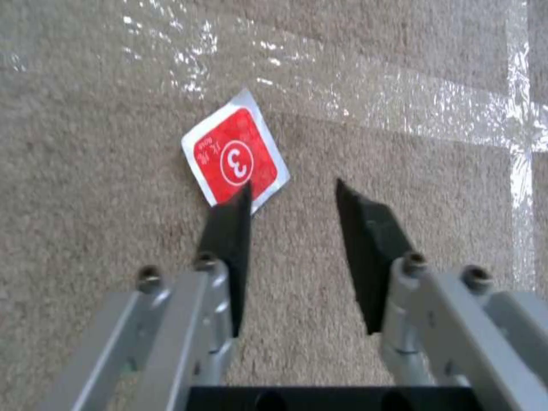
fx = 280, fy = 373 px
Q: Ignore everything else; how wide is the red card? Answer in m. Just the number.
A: 0.057
